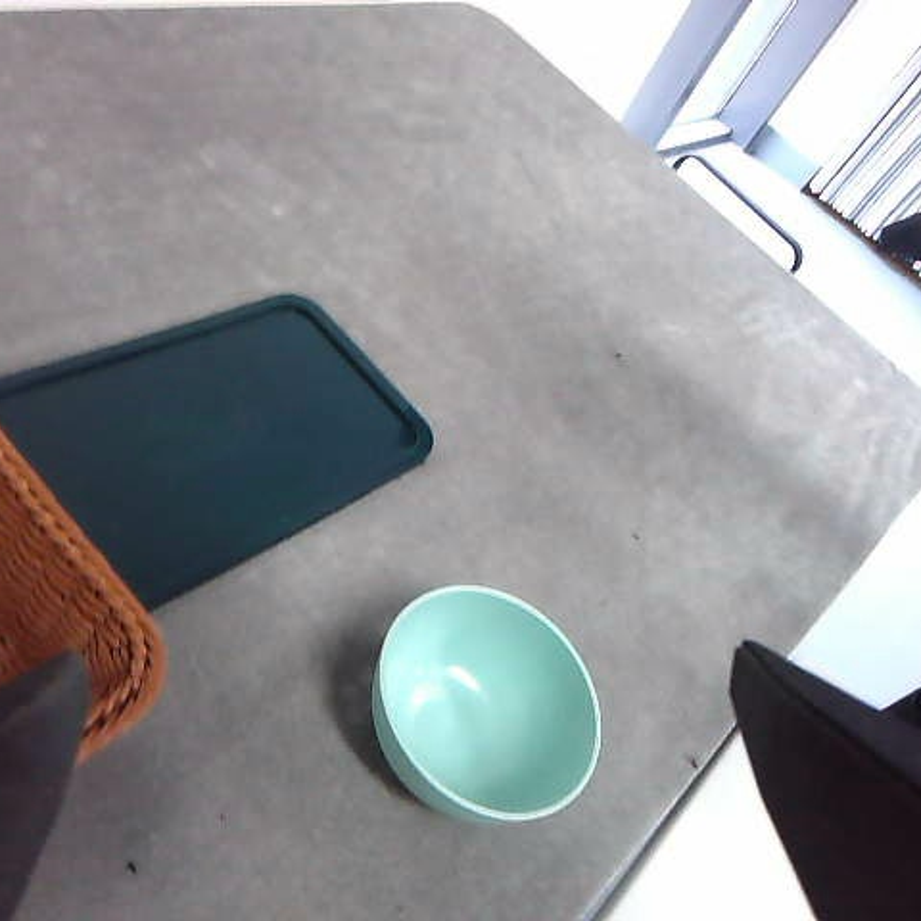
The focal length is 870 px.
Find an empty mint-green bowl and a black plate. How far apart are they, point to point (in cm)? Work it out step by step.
Empty mint-green bowl: pixel (484, 703), depth ~ 47.4 cm
Black plate: pixel (198, 436), depth ~ 52.0 cm
Difference in the image plane ~ 22.2 cm
Depth difference = 52.0 - 47.4 = 4.6 cm
Total distance = sqrt(difference in the image plane**2 + depth difference**2) = sqrt(22.2**2 + 4.6**2) = 22.7 cm
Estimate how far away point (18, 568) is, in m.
0.395
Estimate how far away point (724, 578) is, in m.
0.627
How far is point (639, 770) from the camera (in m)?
0.501
